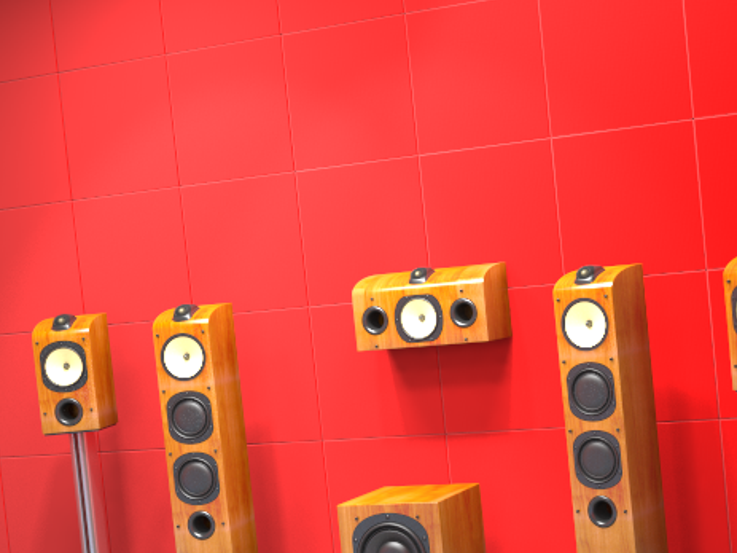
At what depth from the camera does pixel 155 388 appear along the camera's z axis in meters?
5.59

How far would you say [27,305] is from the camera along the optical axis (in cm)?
584

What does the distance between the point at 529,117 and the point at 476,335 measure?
0.78 meters

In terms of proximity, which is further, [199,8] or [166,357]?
[199,8]

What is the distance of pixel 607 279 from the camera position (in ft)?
13.9

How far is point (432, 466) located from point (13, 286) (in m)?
1.94

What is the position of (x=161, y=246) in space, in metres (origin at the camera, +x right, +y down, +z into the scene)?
(-0.79, -0.11, 5.55)

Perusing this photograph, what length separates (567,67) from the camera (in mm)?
4799

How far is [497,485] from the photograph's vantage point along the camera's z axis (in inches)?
195

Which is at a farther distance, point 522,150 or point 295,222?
point 295,222

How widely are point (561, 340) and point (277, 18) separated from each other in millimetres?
1760

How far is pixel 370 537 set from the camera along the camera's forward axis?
14.8ft

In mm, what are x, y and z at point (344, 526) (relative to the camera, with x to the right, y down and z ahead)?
(-77, 805, 4546)

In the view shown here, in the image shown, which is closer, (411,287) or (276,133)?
(411,287)

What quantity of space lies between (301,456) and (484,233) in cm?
111

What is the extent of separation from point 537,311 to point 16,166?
2.27m

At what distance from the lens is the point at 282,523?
5359 mm

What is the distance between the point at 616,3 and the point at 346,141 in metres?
1.10

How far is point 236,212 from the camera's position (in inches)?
212

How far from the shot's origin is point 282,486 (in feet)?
17.6

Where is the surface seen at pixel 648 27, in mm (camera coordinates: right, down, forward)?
(930, -826, 4669)

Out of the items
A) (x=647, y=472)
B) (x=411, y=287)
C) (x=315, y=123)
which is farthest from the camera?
(x=315, y=123)

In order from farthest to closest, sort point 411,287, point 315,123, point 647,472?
point 315,123 > point 411,287 > point 647,472
